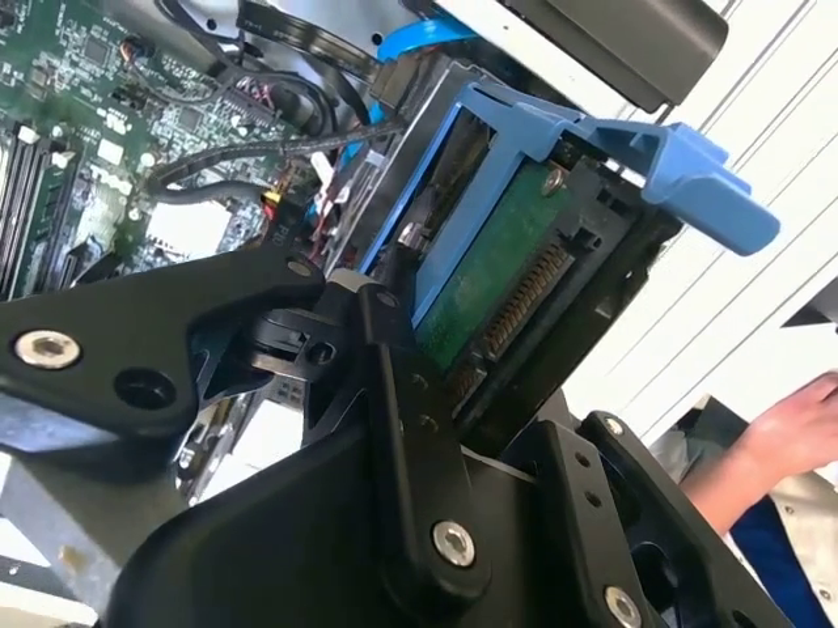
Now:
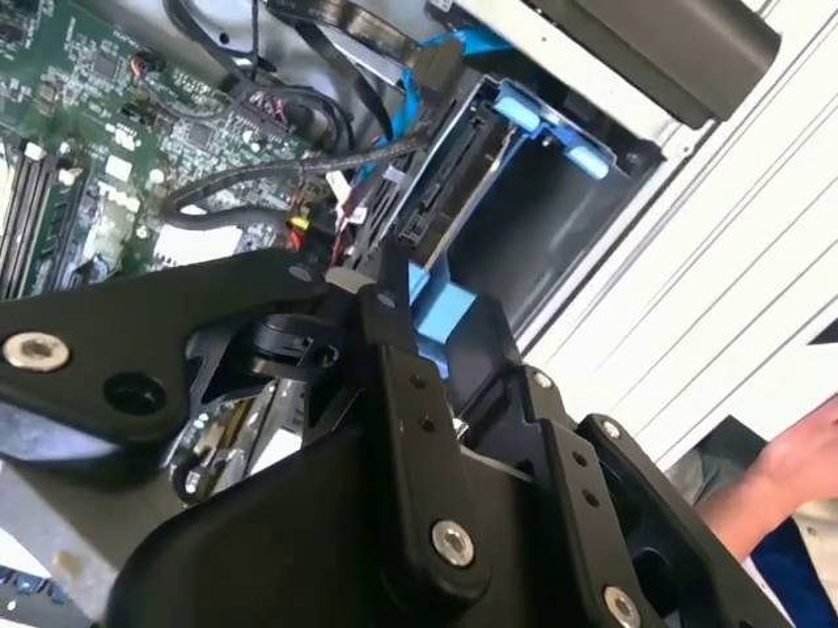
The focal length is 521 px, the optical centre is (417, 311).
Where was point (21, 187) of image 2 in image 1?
[15, 170]
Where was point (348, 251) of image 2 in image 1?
[332, 232]
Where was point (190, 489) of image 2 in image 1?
[184, 465]
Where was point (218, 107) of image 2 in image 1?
[206, 92]
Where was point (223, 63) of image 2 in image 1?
[210, 49]
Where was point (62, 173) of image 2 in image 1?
[55, 156]
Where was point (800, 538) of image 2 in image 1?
[778, 516]
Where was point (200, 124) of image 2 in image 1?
[190, 109]
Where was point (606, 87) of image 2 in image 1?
[566, 73]
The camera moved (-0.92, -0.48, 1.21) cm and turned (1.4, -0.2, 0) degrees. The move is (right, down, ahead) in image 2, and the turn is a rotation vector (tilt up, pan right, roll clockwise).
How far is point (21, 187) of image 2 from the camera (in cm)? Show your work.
Same point in image 1: (15, 170)
Lens distortion: small
Without the rotation = (15, 170) rotated by (-1.4, 0.2, 0) degrees = (20, 184)
Shift in y = 184 − 187 = -3 px, too small to triangulate
Depth by eye ≈ 32.3 cm
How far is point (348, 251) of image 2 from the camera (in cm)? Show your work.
Same point in image 1: (332, 232)
Lens distortion: small
Without the rotation = (332, 232) rotated by (-1.4, 0.2, 0) degrees = (334, 245)
Shift in x = 334 − 348 = -14 px
Pixels from centre = 334 − 417 = -83 px
Depth = (focal length × move right − pixels from centre × move ahead) ÷ shift = (521 × (-0.92) − (-83) × 1.21) ÷ (-14) = (-479.32 − (-100.43)) ÷ (-14) = -378.89 ÷ (-14) = 27.1 cm
